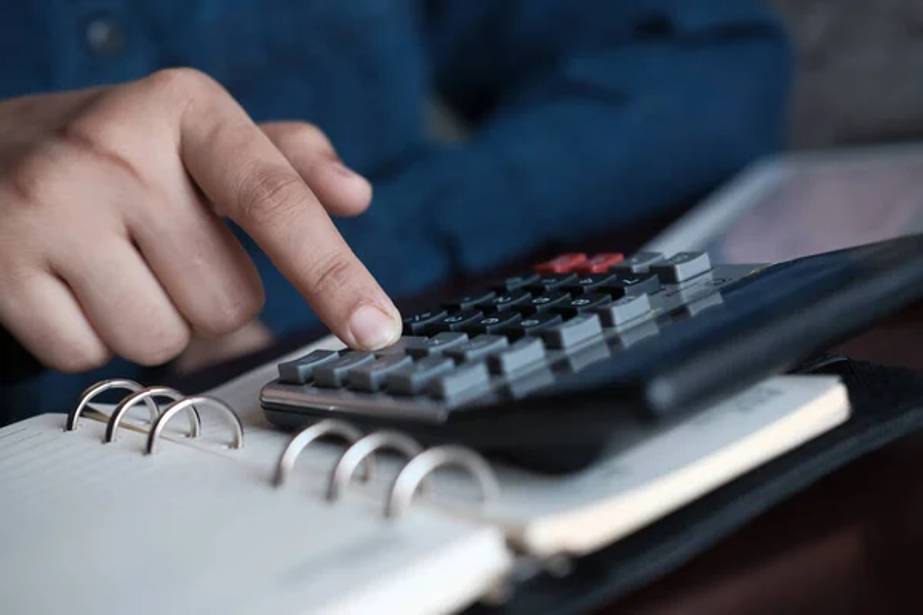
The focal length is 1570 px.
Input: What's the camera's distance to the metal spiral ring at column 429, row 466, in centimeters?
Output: 27.0 centimetres
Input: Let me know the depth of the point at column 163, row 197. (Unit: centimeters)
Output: 44.1 centimetres
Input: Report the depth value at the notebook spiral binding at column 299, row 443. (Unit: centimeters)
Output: 29.5 centimetres
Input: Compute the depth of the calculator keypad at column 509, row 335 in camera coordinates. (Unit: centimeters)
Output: 33.5 centimetres
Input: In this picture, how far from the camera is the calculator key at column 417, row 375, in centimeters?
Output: 31.1 centimetres
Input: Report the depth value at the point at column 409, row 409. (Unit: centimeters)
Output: 30.4 centimetres
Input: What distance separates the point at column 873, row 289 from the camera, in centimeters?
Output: 31.0 centimetres
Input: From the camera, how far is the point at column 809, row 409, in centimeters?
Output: 30.1 centimetres
